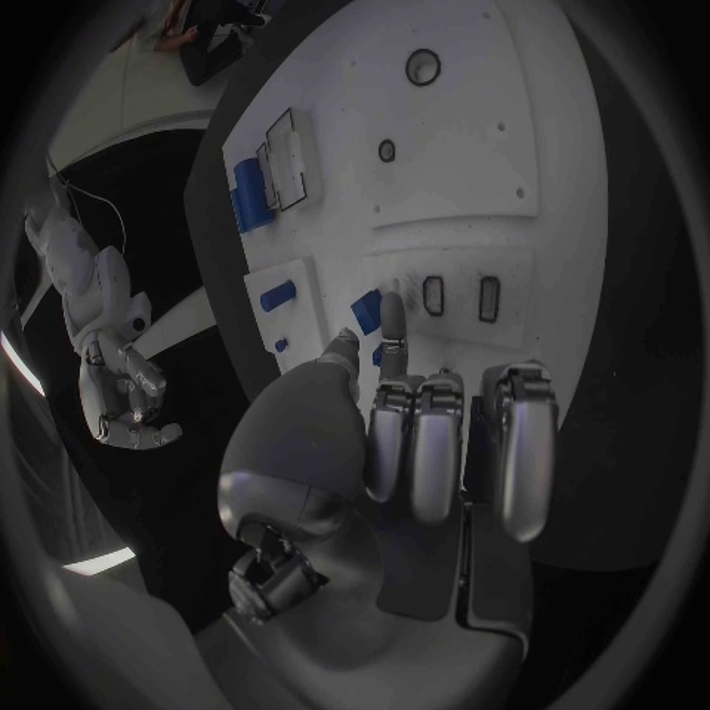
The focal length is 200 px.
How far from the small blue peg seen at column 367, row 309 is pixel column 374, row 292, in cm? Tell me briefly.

Around 1.6 cm.

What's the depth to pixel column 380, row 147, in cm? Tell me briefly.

It's about 10.4 cm away.

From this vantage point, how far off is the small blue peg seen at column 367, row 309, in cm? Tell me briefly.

Maybe 14.3 cm.

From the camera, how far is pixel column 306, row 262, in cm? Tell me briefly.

18.7 cm or so.

